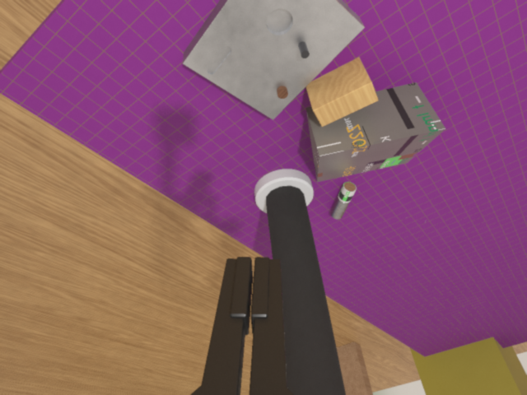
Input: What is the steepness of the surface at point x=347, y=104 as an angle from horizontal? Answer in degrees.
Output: 0
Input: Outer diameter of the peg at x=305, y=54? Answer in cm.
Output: 0.9
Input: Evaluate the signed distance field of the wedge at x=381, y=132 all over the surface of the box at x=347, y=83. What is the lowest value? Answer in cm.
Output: 0.8
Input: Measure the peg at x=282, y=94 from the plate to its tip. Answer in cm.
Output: 0.7
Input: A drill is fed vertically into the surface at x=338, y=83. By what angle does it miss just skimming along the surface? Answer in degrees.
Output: 0
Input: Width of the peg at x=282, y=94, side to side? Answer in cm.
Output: 1.2
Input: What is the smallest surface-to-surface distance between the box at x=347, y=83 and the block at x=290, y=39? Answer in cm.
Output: 1.1
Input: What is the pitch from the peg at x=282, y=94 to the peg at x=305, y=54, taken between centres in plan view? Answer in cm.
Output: 5.6
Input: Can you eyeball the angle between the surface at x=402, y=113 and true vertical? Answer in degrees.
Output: 0
